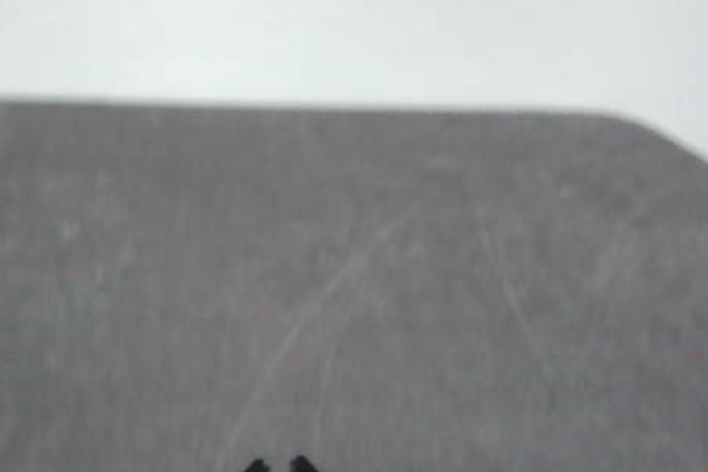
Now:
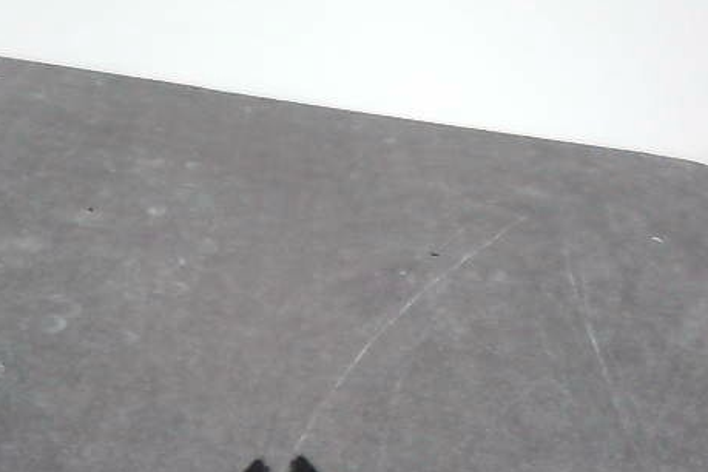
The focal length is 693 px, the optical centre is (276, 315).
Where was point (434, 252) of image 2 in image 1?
[351, 233]
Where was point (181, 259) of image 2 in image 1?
[99, 275]
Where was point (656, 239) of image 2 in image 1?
[564, 192]
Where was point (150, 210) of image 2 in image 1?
[63, 230]
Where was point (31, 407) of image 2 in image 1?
out of view
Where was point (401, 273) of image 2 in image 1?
[321, 258]
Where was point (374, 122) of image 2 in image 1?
[282, 115]
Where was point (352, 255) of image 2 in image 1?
[271, 247]
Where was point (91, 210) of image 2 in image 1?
[2, 238]
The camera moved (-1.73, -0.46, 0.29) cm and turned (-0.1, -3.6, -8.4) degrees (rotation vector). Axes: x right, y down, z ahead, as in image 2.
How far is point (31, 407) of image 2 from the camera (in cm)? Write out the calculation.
In image 1: out of view, so can't triangulate
Depth ≈ 29.3 cm
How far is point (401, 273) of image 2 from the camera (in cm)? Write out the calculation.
In image 1: (321, 258)
Lens distortion: small
Corrected for the turn = (321, 258) rotated by (0.1, 3.6, 8.4) degrees = (373, 267)
Disparity in x = 373 − 401 = -28 px
Pixels from centre = 373 − 276 = 97 px
Depth = (focal length × move right − pixels from centre × move ahead) ÷ disparity = (693 × (-1.73) − 97 × 0.29) ÷ (-28) = (-1198.89 − 28.13) ÷ (-28) = -1227.02 ÷ (-28) = 43.8 cm
